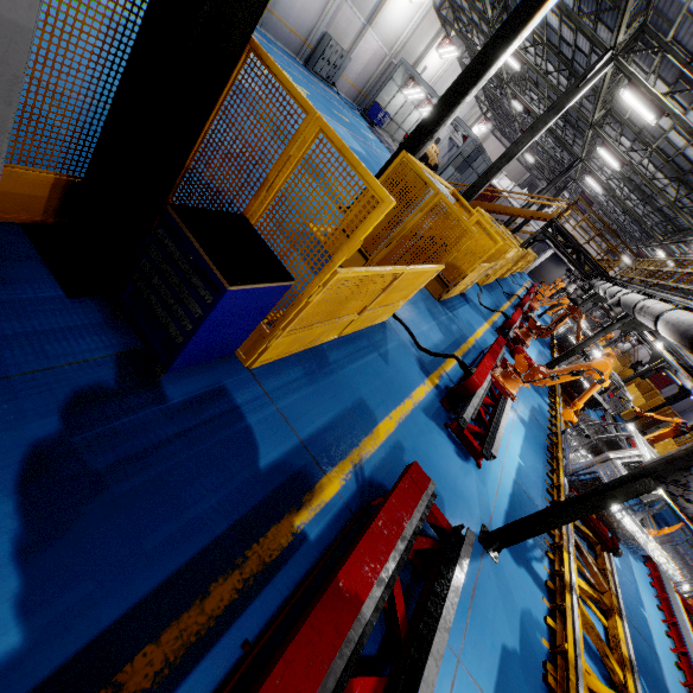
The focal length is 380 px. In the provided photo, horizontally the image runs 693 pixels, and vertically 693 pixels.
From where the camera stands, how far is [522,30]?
779cm

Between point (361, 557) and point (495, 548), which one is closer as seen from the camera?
point (361, 557)

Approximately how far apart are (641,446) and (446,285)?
5.78 metres

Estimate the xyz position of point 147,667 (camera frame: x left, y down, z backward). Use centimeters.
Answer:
(111, 179, -205)

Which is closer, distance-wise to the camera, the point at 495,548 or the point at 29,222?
the point at 29,222

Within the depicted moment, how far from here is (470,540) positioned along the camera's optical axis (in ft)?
13.7

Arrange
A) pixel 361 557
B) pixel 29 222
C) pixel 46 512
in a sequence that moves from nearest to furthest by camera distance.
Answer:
pixel 46 512 → pixel 361 557 → pixel 29 222

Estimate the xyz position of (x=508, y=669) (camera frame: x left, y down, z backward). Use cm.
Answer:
(-168, 336, -389)

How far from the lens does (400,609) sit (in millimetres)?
3235

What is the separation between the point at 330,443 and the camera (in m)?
4.21

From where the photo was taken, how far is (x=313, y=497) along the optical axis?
11.7ft

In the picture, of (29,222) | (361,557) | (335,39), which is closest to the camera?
(361,557)

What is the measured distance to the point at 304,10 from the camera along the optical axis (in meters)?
21.6

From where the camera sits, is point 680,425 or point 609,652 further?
point 680,425

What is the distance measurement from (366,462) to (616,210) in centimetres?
4080

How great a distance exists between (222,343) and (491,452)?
4.67 m

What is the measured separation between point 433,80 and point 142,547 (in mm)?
42239

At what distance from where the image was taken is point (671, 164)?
1866cm

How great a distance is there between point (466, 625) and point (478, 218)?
357 inches

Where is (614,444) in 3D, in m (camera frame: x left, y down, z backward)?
(-6.31, 2.33, -9.05)

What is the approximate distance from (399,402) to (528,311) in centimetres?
2073

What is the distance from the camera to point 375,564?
2786mm

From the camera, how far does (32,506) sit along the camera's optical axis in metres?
2.15
